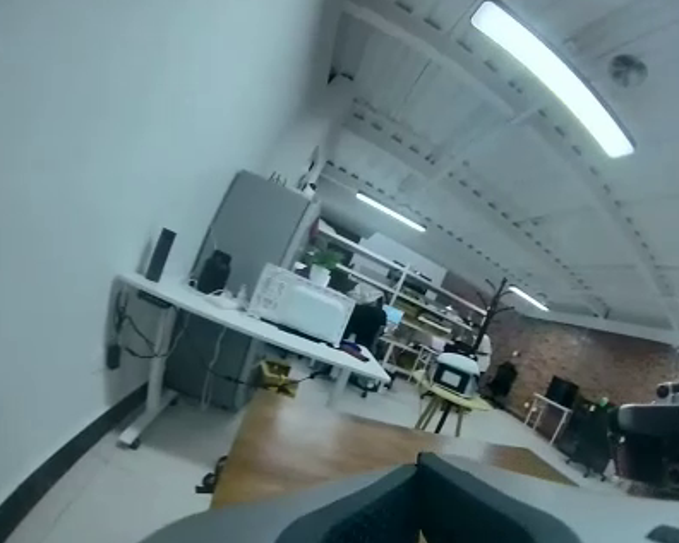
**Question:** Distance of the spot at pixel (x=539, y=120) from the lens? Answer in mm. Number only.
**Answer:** 1549

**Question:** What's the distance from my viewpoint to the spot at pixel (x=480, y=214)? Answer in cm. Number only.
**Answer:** 311

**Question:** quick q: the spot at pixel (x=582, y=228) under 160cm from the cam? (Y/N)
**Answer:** N.

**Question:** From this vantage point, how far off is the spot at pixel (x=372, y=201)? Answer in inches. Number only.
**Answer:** 157

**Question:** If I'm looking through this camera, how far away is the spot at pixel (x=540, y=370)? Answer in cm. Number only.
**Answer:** 399

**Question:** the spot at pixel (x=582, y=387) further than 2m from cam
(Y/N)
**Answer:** Y.

